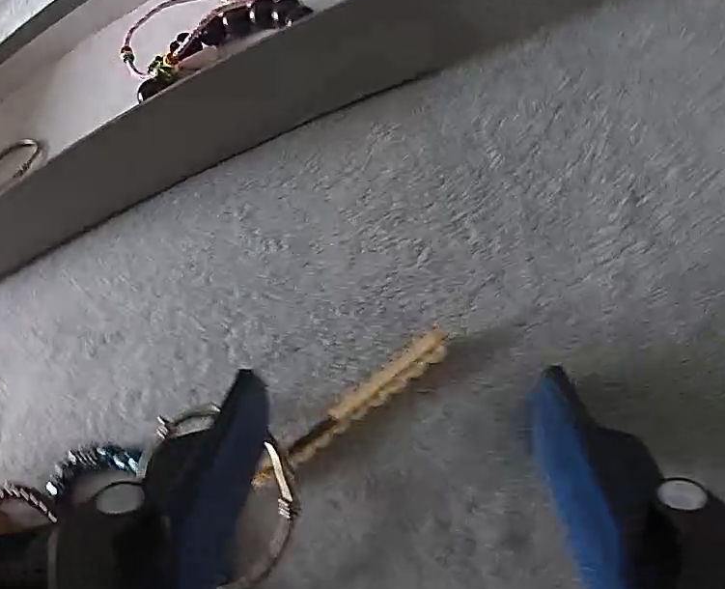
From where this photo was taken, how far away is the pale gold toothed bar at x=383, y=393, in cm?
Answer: Approximately 13.6 cm.
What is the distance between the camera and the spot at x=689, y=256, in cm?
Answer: Approximately 12.0 cm.
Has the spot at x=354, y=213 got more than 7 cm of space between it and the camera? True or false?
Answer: True.
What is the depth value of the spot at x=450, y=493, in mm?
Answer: Approximately 120 mm.
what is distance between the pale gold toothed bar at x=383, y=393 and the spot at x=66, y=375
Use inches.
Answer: Approximately 4.6 in.
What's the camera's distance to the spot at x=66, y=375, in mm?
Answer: Approximately 185 mm.
